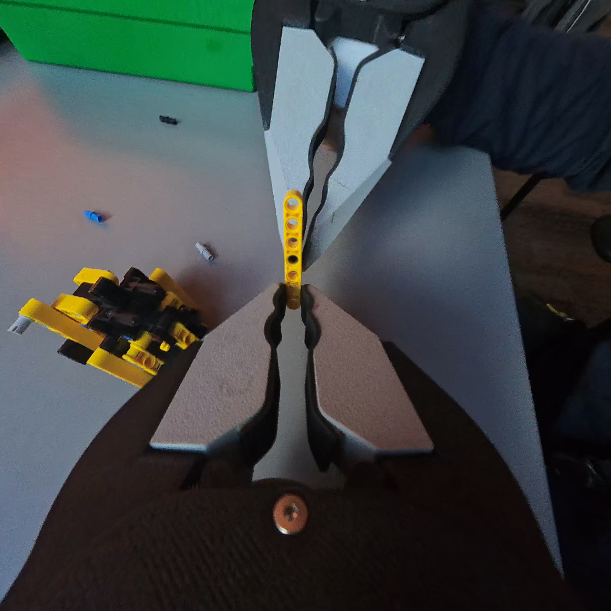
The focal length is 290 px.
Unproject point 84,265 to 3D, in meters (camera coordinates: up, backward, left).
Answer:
(0.028, -0.196, 0.156)

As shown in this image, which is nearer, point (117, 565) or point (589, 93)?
point (117, 565)

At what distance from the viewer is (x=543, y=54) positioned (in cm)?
23.6

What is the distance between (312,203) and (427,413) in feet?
0.660

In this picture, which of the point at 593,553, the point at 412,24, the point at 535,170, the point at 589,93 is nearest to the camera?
the point at 412,24

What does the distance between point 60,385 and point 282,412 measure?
12.8 centimetres

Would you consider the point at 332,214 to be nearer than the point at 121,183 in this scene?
Yes

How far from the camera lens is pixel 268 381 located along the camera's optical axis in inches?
3.11

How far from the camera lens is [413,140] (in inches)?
11.37

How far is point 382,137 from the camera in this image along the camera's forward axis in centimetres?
13.1

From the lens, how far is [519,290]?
3.711 feet

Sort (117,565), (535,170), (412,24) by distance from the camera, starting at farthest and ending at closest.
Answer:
(535,170), (412,24), (117,565)

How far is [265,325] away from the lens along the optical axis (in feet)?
0.334

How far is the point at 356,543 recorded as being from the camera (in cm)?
4.6

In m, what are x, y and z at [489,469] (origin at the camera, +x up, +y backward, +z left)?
(-0.035, -0.061, -0.038)

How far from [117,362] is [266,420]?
10.4 centimetres

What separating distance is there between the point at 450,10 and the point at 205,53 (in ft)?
0.838

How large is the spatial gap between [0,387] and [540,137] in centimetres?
44.0

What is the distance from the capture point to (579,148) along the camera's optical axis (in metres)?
0.269

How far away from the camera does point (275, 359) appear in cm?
8.8

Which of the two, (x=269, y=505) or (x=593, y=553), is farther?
(x=593, y=553)

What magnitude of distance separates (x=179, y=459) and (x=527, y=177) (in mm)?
1840

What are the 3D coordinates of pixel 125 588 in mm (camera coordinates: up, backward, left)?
(-41, -39, 26)
